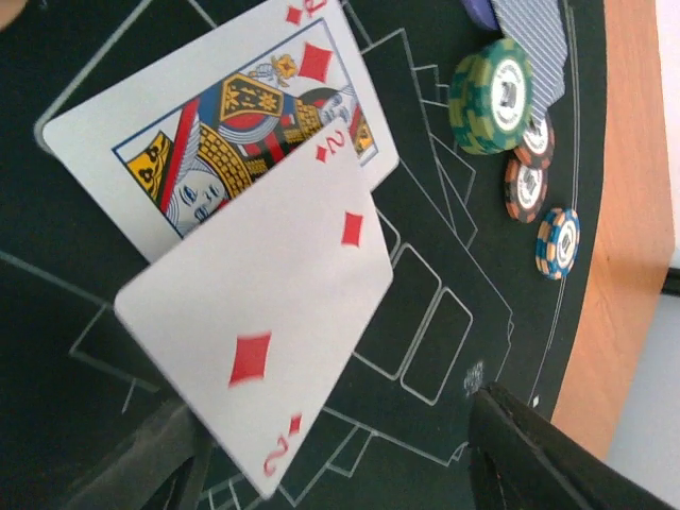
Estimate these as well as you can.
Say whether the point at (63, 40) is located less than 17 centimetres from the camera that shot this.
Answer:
Yes.
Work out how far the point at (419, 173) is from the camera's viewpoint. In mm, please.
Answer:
About 155 millimetres.
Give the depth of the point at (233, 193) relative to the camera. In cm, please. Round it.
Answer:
About 11 centimetres.
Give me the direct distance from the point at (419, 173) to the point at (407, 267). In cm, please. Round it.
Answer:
About 4 centimetres.
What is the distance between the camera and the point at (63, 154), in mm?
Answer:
About 80 millimetres.
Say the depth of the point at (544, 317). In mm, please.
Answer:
About 260 millimetres.
